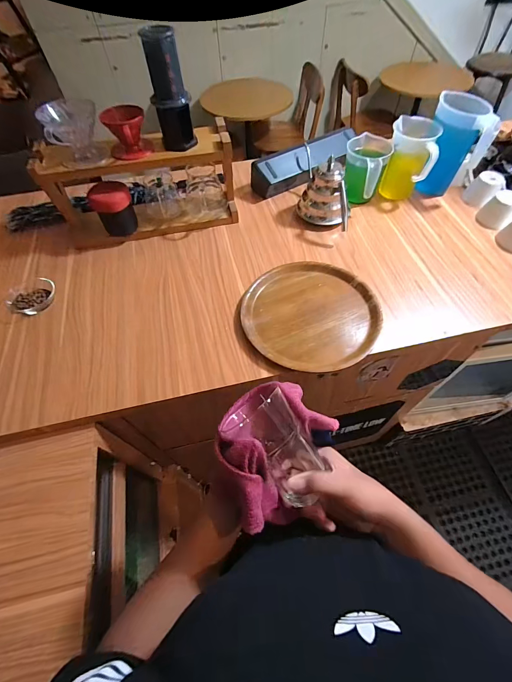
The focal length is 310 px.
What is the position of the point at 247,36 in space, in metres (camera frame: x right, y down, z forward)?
(-0.049, -1.863, 1.900)

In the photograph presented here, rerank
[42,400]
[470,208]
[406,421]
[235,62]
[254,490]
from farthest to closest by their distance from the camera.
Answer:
[235,62], [406,421], [470,208], [42,400], [254,490]

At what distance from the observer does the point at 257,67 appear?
6.601ft

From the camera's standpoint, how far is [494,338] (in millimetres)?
1032

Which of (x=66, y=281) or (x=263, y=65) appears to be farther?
(x=263, y=65)

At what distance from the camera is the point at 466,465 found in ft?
4.477

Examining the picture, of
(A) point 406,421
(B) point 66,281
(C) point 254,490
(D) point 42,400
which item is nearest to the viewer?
(C) point 254,490

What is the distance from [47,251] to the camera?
2.637 feet

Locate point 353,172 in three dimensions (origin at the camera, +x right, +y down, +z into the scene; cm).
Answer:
(26.0, -44.8, 82.6)

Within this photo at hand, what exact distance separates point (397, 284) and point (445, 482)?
108.9 cm

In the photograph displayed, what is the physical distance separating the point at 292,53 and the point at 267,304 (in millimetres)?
2215

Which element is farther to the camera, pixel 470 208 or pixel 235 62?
pixel 235 62

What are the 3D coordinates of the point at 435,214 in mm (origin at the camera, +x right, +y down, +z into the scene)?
(495, -348, 855)

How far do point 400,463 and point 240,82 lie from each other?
2452 mm

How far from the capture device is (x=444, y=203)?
0.877 m

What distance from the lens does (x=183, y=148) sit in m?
0.700

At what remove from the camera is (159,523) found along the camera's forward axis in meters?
0.882

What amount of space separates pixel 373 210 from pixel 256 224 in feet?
1.078

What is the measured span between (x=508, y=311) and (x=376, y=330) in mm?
300

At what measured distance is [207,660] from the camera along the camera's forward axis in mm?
287

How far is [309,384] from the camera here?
68.4 centimetres

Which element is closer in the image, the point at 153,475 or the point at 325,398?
the point at 325,398

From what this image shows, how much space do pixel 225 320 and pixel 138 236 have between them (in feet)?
1.200
